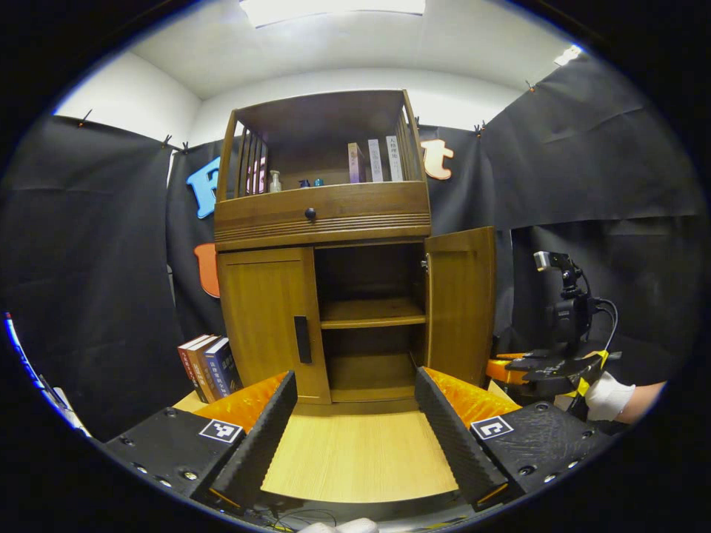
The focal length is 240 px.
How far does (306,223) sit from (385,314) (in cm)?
32.1

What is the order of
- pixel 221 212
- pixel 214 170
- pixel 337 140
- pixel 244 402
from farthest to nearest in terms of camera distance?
pixel 214 170
pixel 337 140
pixel 221 212
pixel 244 402

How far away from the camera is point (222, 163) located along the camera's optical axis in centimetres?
53.4

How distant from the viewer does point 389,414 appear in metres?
0.57

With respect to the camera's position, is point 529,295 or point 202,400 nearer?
point 202,400

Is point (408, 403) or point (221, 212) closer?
point (221, 212)

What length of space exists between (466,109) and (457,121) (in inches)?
6.69

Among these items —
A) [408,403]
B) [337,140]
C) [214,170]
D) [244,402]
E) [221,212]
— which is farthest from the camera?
[214,170]

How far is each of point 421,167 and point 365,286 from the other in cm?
53.8

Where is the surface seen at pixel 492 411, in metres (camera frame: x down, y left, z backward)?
(0.076, -0.063, -0.076)

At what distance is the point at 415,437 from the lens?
455 millimetres

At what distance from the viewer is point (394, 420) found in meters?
0.54

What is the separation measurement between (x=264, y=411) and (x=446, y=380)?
10.3 centimetres

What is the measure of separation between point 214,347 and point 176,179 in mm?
1007

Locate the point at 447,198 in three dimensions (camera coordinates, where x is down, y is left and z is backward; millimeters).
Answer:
(-376, -447, -1049)

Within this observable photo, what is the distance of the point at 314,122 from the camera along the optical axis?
686mm

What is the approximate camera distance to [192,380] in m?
0.56

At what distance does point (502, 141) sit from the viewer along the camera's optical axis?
84.8cm

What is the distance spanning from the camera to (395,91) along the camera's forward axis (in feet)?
1.75

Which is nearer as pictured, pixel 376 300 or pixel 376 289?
pixel 376 300

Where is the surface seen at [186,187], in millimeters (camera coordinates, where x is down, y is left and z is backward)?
(-471, 886, -943)

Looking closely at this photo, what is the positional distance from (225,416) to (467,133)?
1503 millimetres

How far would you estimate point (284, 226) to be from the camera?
1.707 ft
